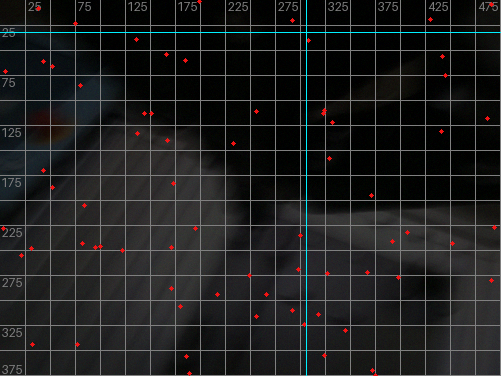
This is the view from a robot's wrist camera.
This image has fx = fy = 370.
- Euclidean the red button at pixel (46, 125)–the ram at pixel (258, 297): 27 centimetres
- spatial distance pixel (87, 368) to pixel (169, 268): 10 centimetres
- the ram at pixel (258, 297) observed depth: 33 centimetres
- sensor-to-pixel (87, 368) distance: 31 centimetres
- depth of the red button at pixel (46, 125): 38 centimetres
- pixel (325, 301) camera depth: 32 centimetres
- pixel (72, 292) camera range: 35 centimetres
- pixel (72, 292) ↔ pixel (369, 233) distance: 29 centimetres
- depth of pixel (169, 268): 35 centimetres
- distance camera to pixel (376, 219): 37 centimetres
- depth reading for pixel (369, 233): 36 centimetres
